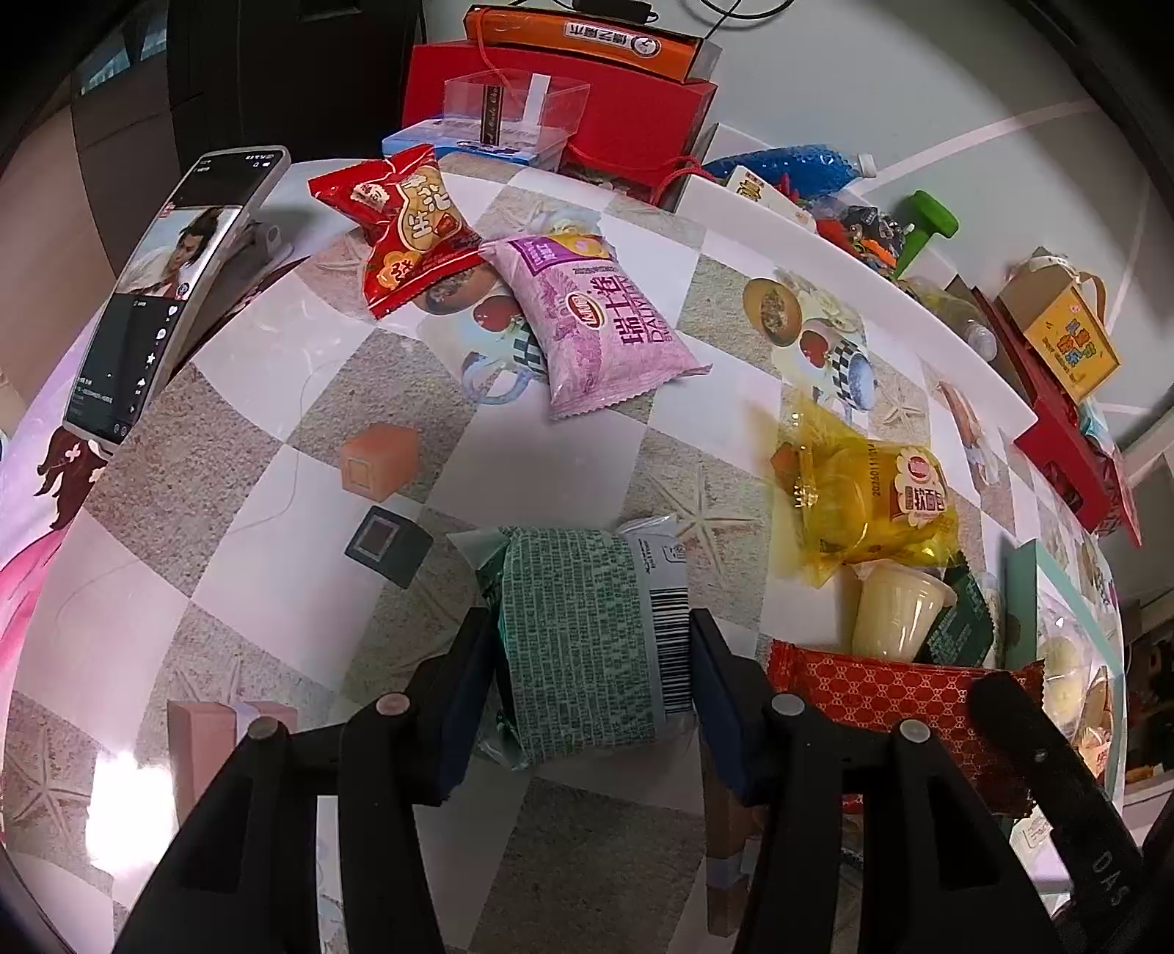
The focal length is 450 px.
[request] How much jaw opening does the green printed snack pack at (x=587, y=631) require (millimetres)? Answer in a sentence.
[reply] The green printed snack pack at (x=587, y=631) measures 48 millimetres across.
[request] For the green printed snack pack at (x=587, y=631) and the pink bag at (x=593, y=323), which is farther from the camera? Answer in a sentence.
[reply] From the camera's viewpoint, the farther of the green printed snack pack at (x=587, y=631) and the pink bag at (x=593, y=323) is the pink bag.
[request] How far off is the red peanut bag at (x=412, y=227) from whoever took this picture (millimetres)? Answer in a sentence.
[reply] From the lens, the red peanut bag at (x=412, y=227) is about 154 millimetres away.
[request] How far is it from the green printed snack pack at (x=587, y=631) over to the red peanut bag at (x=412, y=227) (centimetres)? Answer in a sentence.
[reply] As the crow flies, the green printed snack pack at (x=587, y=631) to the red peanut bag at (x=412, y=227) is 17.1 centimetres.
